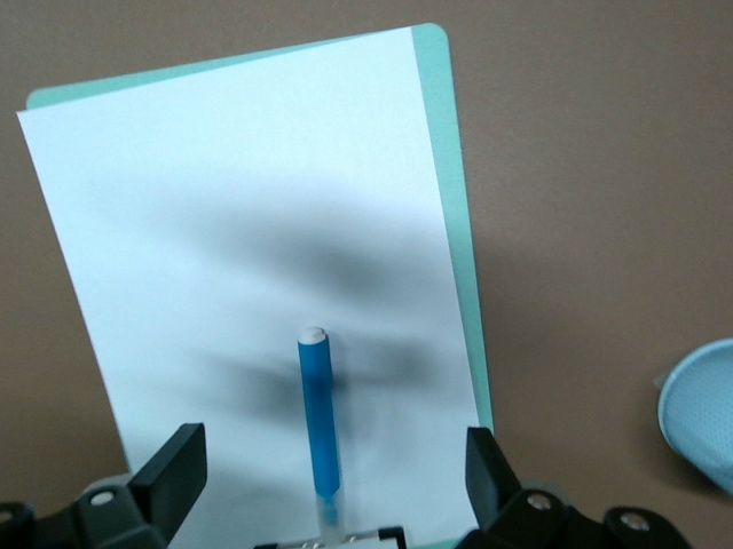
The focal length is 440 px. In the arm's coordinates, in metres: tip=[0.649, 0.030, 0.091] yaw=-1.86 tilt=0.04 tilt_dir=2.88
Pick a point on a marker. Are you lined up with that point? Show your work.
Marker: at (314, 349)
Going straight down, the gripper lands at: (348, 356)
Offset right in the picture: about -0.018 m
Offset up in the picture: about 0.008 m
Picture right, in the arm's axes = (cos(yaw), sin(yaw)) = (cos(-1.86), sin(-1.86)) = (-0.285, -0.958)
Picture up, in the arm's axes = (-sin(yaw), cos(yaw)) = (0.958, -0.285)
Move = offset right * picture right + offset up * picture up = -0.018 * (-0.285, -0.958) + 0.008 * (0.958, -0.285) = (0.013, 0.015) m
Goal = tip + move = (0.649, 0.030) + (0.013, 0.015) = (0.662, 0.045) m
Distance to move = sqrt(0.013^2 + 0.015^2) = 0.01985 m
Lined up (within 0.02 m)? 0.01985 < 0.02, so yes
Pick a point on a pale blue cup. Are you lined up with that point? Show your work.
Pale blue cup: at (695, 399)
Going straight down, the gripper lands at: (348, 356)
Offset right in the picture: about 0.188 m
Offset up in the picture: about -0.020 m
Picture right, in the arm's axes = (cos(yaw), sin(yaw)) = (cos(-1.86), sin(-1.86)) = (-0.285, -0.958)
Picture up, in the arm's axes = (-sin(yaw), cos(yaw)) = (0.958, -0.285)
Move = offset right * picture right + offset up * picture up = 0.188 * (-0.285, -0.958) + (-0.020) * (0.958, -0.285) = (-0.073, -0.174) m
Goal = tip + move = (0.649, 0.030) + (-0.073, -0.174) = (0.576, -0.144) m
Distance to move = sqrt((-0.073)^2 + (-0.174)^2) = 0.189 m
Lined up (within 0.02 m)? 0.189 >= 0.02, so no
